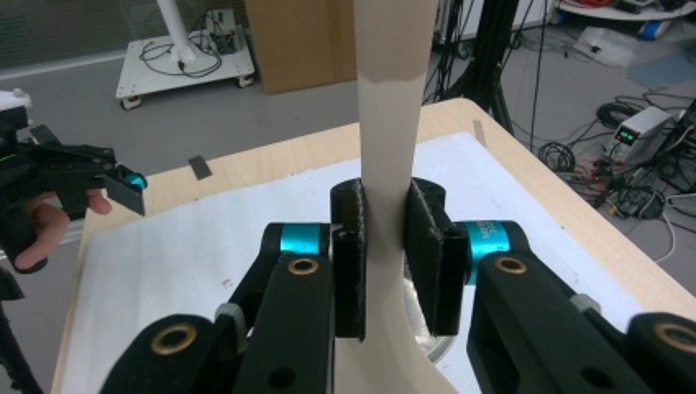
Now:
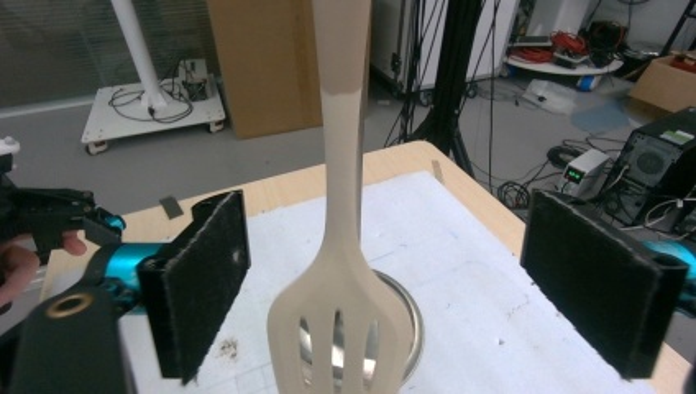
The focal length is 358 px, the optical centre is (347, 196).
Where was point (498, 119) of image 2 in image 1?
[543, 72]
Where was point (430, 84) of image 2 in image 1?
[472, 34]
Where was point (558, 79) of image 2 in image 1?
[617, 26]
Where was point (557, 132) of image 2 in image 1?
[610, 87]
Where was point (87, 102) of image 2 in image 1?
[120, 56]
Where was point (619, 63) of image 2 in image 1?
[694, 5]
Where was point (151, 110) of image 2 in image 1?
[181, 64]
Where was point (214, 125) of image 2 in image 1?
[243, 79]
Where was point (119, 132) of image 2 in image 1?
[151, 87]
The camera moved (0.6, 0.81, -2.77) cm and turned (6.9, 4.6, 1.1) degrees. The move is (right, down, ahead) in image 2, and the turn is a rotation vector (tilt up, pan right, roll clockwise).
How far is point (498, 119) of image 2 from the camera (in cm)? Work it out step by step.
Match in image 1: (543, 72)
Lens distortion: small
Without the rotation = (543, 72) rotated by (-6.9, -4.6, -1.1) degrees = (500, 119)
Parallax in x = 500 - 498 = 2 px, too small to triangulate
Estimated depth ~ 209.9 cm
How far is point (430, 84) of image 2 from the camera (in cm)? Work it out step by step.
Match in image 1: (472, 34)
Lens distortion: small
Without the rotation = (472, 34) rotated by (-6.9, -4.6, -1.1) degrees = (433, 85)
Parallax in x = 433 - 430 = 3 px, too small to triangulate
Estimated depth ~ 211.7 cm
